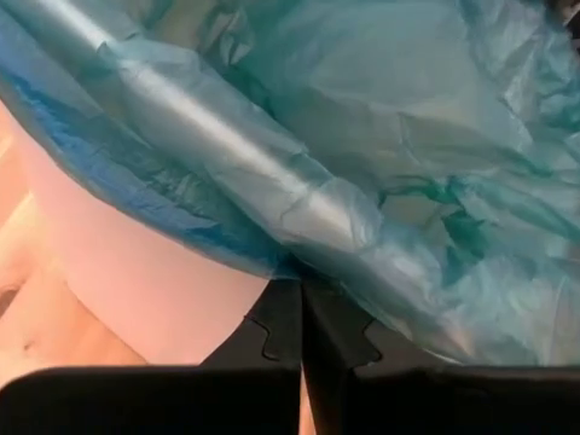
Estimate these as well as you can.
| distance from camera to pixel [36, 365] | 28 centimetres |
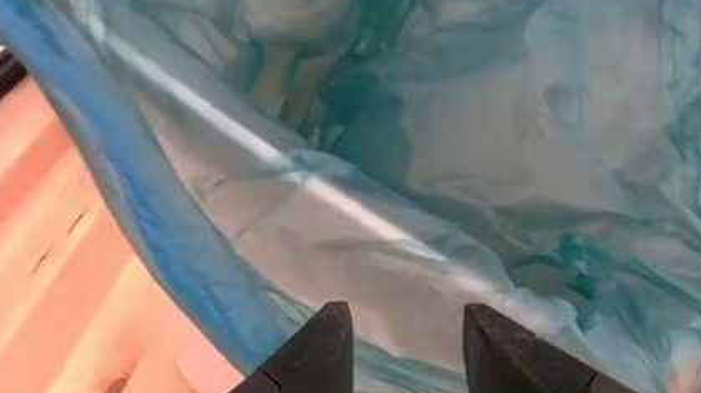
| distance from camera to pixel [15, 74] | 52 centimetres |
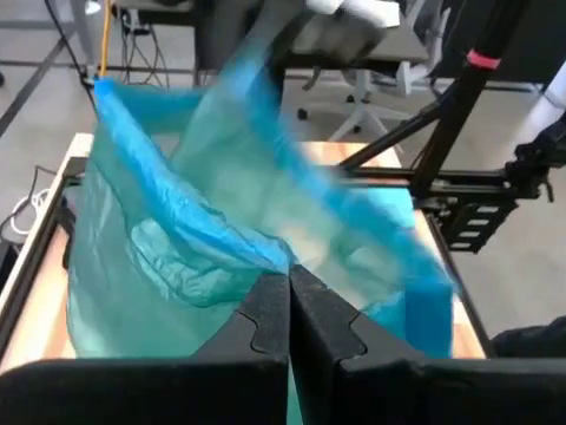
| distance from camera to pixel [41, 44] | 269 centimetres |
